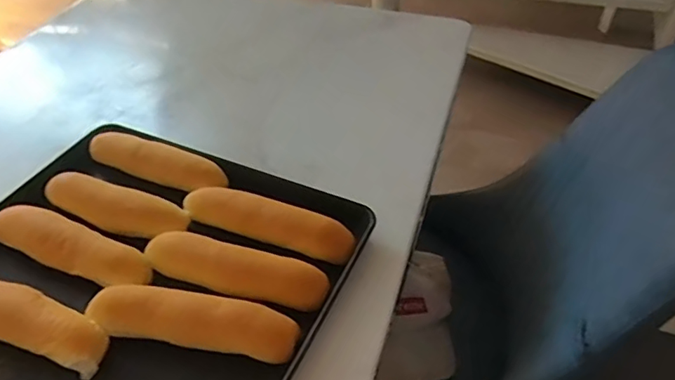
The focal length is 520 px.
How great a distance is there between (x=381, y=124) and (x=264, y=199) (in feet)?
2.340

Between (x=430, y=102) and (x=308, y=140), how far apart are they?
0.338m

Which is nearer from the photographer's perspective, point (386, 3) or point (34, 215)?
point (34, 215)

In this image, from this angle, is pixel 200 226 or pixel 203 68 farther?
pixel 203 68

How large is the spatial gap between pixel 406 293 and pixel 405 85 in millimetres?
498

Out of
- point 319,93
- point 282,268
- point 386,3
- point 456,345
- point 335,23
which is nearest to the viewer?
point 282,268

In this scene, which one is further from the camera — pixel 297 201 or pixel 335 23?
pixel 335 23

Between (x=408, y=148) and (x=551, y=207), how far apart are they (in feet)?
1.994

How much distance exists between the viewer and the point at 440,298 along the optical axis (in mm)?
815

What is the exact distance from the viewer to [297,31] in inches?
45.47

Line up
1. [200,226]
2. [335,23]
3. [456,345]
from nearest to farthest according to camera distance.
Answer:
[200,226], [456,345], [335,23]

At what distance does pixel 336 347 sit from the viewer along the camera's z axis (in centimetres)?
48.5

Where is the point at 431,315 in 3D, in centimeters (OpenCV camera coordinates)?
(14.3, 19.0, 79.3)

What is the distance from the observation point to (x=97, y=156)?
63.6cm

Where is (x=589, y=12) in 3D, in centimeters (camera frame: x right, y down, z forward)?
(100.4, -70.8, 207.8)

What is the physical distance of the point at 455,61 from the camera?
1031 millimetres

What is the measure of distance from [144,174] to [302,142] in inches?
28.90

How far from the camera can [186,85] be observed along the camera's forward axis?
4.418 feet

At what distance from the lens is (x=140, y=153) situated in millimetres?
618

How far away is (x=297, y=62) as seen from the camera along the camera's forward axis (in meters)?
1.201

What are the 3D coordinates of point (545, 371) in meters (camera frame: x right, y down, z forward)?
(0.227, 0.198, 0.567)

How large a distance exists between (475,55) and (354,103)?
95.1 centimetres

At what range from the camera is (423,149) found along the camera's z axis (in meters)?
1.255
